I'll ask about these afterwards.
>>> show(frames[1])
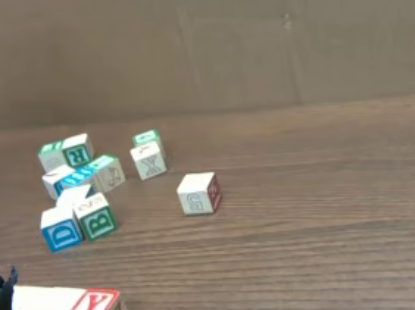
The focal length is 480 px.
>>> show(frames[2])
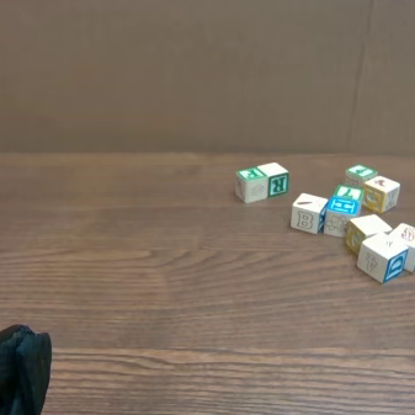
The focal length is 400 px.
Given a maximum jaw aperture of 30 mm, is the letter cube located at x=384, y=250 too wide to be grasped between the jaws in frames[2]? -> Yes.
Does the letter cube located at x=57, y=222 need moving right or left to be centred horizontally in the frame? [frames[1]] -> right
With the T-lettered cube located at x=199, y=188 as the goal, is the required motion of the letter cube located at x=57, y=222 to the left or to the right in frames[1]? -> right
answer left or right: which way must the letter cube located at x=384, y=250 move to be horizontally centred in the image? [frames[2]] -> left
